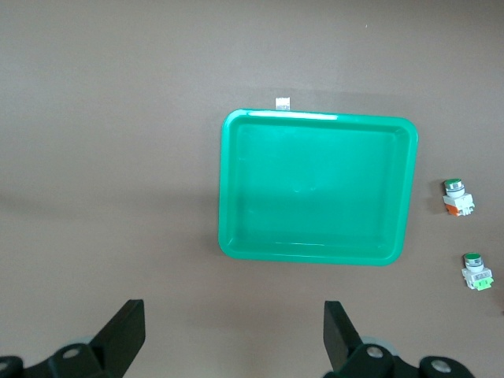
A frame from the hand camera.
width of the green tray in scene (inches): 13.1
